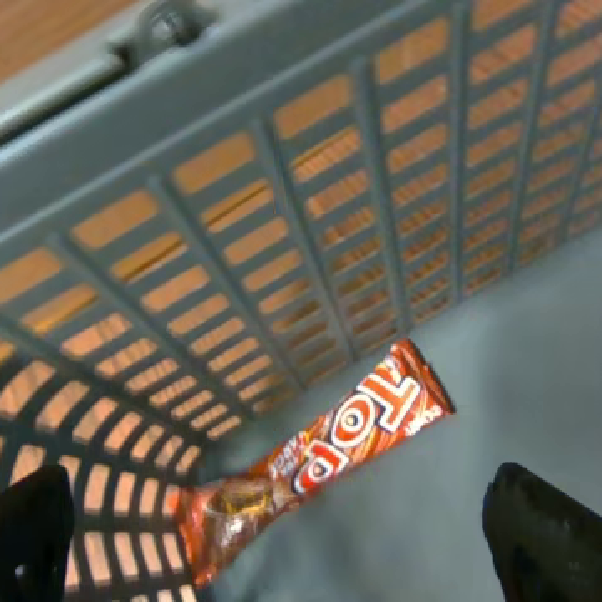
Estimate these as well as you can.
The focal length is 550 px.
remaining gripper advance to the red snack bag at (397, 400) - 19 centimetres
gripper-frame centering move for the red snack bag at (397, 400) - 7 centimetres to the right, then 12 centimetres down
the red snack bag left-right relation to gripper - Right
